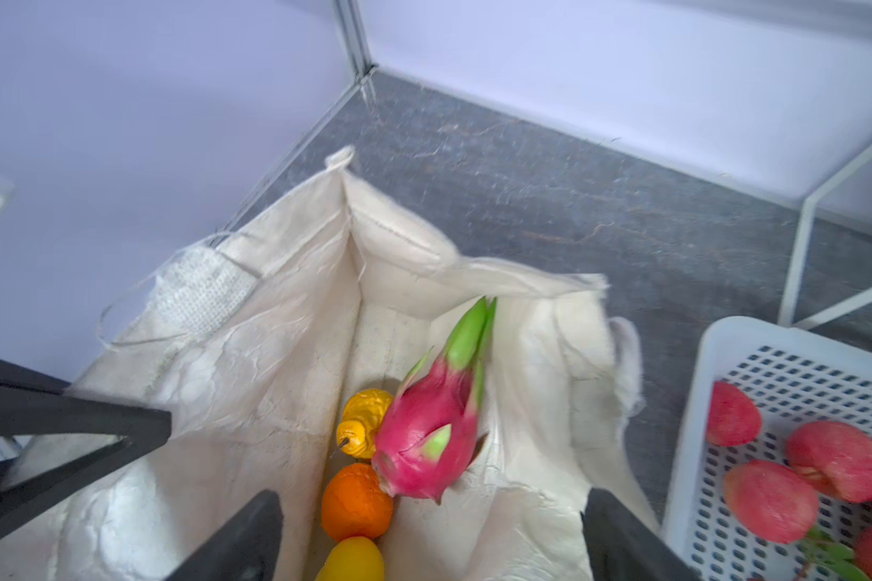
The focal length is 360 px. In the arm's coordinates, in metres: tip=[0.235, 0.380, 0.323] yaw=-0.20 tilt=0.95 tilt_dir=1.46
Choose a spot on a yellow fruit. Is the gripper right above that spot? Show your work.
Yellow fruit: pixel (351, 578)
Spot straight below the gripper: (463, 507)
Offset right in the image ≈ -0.097 m
Offset up in the image ≈ -0.049 m
Image right, in the arm's axes = (cos(yaw), sin(yaw)) = (cos(-0.20), sin(-0.20)) = (0.980, -0.199)
Image up, in the arm's axes = (-sin(yaw), cos(yaw)) = (0.199, 0.980)
Move = offset right × image right + offset up × image up = -0.097 × (0.980, -0.199) + (-0.049) × (0.199, 0.980) = (-0.105, -0.029) m
New position = tip + move = (0.235, 0.380) + (-0.105, -0.029) = (0.130, 0.351) m
Length of the move = √((-0.105)² + (-0.029)²) = 0.109 m
Lined up (within 0.02 m)? 0.109 ≥ 0.02, so no
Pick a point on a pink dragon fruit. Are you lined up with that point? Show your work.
Pink dragon fruit: pixel (425, 441)
Spot straight below the gripper: (463, 507)
Offset right in the image ≈ -0.025 m
Offset up in the image ≈ 0.045 m
Image right, in the arm's axes = (cos(yaw), sin(yaw)) = (cos(-0.20), sin(-0.20)) = (0.980, -0.199)
Image up, in the arm's axes = (-sin(yaw), cos(yaw)) = (0.199, 0.980)
Move = offset right × image right + offset up × image up = -0.025 × (0.980, -0.199) + 0.045 × (0.199, 0.980) = (-0.016, 0.049) m
New position = tip + move = (0.235, 0.380) + (-0.016, 0.049) = (0.219, 0.429) m
Length of the move = √((-0.016)² + 0.049²) = 0.052 m
Lined up (within 0.02 m)? 0.052 ≥ 0.02, so no
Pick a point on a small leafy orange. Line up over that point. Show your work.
Small leafy orange: pixel (354, 502)
Spot straight below the gripper: (463, 507)
Offset right in the image ≈ -0.100 m
Offset up in the image ≈ 0.004 m
Image right, in the arm's axes = (cos(yaw), sin(yaw)) = (cos(-0.20), sin(-0.20)) = (0.980, -0.199)
Image up, in the arm's axes = (-sin(yaw), cos(yaw)) = (0.199, 0.980)
Move = offset right × image right + offset up × image up = -0.100 × (0.980, -0.199) + 0.004 × (0.199, 0.980) = (-0.097, 0.024) m
New position = tip + move = (0.235, 0.380) + (-0.097, 0.024) = (0.138, 0.404) m
Length of the move = √((-0.097)² + 0.024²) = 0.100 m
Lined up before the move (within 0.02 m)? 0.100 ≥ 0.02, so no
